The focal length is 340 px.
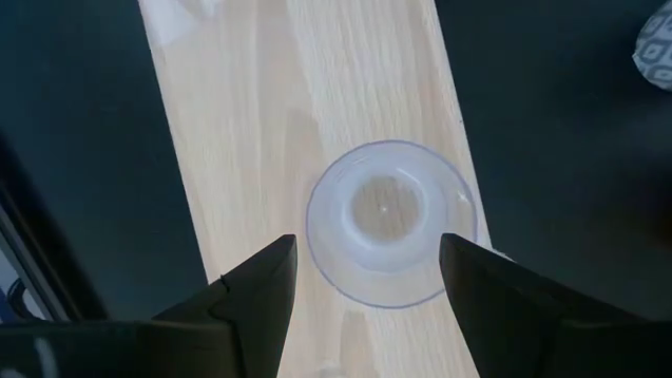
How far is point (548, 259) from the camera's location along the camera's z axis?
0.26 metres

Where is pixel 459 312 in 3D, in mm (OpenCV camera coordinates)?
(34, 34, 93)

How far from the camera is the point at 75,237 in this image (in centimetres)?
30.7

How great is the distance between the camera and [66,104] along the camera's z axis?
0.971 ft

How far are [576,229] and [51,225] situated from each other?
443 mm

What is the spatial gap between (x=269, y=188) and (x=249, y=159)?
0.079ft

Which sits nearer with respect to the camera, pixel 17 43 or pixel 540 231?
pixel 540 231

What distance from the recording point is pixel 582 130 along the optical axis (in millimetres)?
248

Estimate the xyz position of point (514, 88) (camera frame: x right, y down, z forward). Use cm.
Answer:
(13.3, -7.5, 25.3)

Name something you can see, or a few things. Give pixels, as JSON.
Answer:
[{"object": "clear glass cup", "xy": [390, 222]}]

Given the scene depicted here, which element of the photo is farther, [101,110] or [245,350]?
[101,110]

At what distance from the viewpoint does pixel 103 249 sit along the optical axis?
30.4 cm

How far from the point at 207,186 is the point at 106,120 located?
0.432ft

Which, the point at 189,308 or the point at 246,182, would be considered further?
the point at 246,182

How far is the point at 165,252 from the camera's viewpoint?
0.969ft

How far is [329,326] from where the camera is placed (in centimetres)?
23.8

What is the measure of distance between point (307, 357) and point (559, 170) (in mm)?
230

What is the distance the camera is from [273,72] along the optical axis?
229 millimetres
